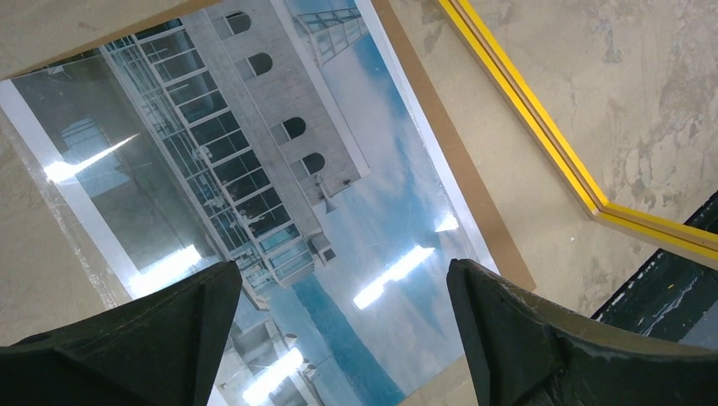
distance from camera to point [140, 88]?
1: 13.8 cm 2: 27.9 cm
2

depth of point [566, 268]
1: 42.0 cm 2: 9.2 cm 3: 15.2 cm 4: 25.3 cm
1

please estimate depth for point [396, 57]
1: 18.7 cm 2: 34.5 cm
2

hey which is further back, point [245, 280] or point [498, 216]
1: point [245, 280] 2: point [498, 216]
2

